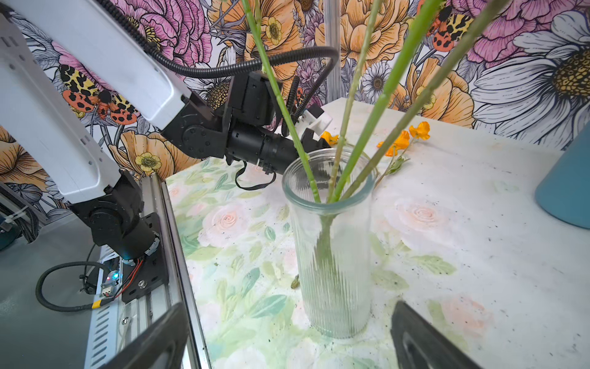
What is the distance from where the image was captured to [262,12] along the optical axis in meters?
0.610

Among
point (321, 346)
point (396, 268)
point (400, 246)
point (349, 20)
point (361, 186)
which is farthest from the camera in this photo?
point (349, 20)

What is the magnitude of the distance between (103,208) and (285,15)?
696 mm

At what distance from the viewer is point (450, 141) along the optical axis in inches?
19.38

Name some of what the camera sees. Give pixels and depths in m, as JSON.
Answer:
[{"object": "vase", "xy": [332, 255], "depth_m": 0.168}]

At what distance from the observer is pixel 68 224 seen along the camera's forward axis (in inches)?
20.88

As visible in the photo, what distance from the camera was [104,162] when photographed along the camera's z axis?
0.302m

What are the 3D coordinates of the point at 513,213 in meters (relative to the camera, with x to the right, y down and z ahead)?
(0.359, 0.026, 0.328)

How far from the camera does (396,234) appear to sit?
337 mm

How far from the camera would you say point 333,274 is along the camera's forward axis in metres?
0.184

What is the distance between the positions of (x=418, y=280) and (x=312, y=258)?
0.195 m

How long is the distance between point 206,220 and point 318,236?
353 millimetres

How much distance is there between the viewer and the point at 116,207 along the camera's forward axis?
1.032ft

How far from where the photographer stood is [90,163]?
28.4cm

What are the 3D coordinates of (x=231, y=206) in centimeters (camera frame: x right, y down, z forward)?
(-12.9, 2.4, 46.5)

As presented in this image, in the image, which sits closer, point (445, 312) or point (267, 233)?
point (445, 312)

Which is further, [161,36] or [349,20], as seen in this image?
[349,20]

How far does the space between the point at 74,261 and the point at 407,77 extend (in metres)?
0.942
